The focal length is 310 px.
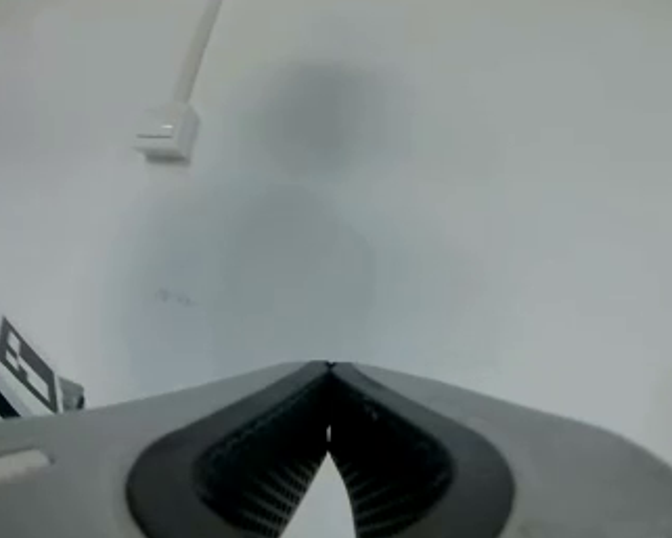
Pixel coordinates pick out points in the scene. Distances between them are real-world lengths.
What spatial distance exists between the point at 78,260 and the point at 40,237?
0.118 meters

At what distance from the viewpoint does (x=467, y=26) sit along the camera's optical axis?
0.447 meters

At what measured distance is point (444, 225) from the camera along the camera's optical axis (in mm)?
434

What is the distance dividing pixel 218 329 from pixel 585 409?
1.852ft

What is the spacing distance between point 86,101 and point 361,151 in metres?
0.561

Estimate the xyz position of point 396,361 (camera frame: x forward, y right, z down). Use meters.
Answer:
(0.428, 0.081, 0.126)

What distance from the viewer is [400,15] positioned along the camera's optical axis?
0.453 metres

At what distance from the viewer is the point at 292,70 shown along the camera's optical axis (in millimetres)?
456

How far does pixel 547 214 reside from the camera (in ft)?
1.400

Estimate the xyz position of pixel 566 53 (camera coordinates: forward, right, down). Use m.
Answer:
(0.435, 0.450, -0.393)

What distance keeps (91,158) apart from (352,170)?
1.567 feet

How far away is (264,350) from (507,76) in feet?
1.937

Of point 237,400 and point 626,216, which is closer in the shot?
point 237,400

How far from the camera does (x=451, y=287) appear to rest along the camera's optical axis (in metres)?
0.430

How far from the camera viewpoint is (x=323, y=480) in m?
0.424

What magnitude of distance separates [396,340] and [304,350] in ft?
0.411

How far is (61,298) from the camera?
0.457 meters

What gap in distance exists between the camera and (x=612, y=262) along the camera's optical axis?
41.8 centimetres

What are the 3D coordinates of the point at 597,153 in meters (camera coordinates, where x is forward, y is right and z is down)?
(0.426, 0.452, -0.179)

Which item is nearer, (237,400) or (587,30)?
(237,400)
